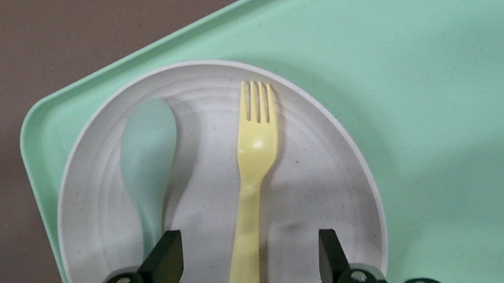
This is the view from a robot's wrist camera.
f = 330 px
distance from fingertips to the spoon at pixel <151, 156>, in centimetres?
7.6cm away.
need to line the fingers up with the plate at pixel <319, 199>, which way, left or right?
Easy: right.
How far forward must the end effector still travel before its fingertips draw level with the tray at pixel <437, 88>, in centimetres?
About 2.3cm along the axis.
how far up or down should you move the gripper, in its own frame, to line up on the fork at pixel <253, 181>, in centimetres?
Move 2.3cm up.
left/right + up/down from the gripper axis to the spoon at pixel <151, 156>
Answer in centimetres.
Move 5.9cm left and 3.8cm up.
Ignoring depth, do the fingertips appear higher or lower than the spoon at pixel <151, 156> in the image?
The fingertips are lower in the image.
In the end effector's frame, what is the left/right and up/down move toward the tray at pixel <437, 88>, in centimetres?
Go 10.2cm right and 7.7cm up.
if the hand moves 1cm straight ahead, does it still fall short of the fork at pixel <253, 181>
Yes
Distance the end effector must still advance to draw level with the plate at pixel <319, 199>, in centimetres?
Something like 2.8cm.
